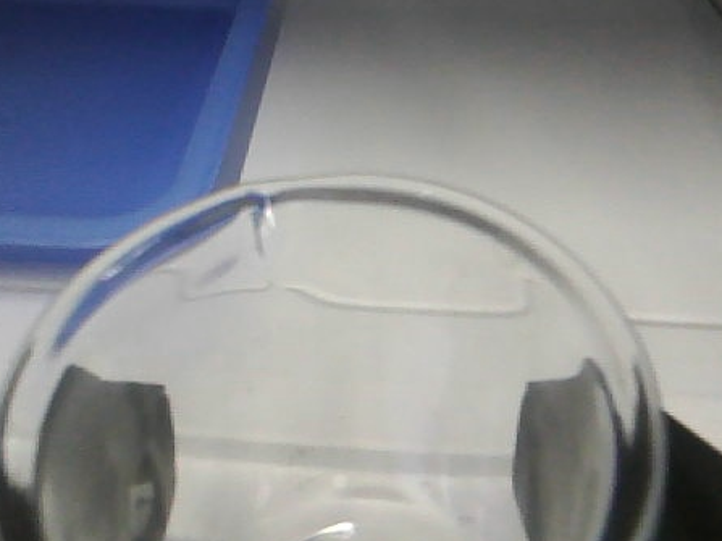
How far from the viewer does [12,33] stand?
0.414 meters

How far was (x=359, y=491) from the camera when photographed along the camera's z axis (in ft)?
0.695

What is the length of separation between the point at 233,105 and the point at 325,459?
15.3 centimetres

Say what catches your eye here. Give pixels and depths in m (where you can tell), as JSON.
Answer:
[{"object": "blue tray", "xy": [29, 76], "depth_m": 0.380}, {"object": "clear glass beaker", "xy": [320, 270]}]

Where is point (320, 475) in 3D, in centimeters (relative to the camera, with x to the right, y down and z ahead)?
(-1.1, 5.4, 21.5)

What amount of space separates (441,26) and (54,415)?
0.392 m

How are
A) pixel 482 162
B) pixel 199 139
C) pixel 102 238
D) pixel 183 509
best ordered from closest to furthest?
pixel 183 509, pixel 102 238, pixel 199 139, pixel 482 162

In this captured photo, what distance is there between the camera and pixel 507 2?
47.0 cm

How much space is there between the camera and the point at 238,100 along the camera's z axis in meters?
0.315

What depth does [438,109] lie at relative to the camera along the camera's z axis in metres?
0.376

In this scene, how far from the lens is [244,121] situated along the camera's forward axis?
331mm

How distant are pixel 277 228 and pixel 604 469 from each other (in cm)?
5.7

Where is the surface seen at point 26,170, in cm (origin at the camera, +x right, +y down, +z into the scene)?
(-13.6, -4.1, 32.3)

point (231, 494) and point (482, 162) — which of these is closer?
point (231, 494)

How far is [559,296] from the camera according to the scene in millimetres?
120

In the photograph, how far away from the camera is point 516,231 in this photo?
11.78 inches

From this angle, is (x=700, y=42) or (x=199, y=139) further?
(x=700, y=42)

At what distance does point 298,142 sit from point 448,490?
0.188 m
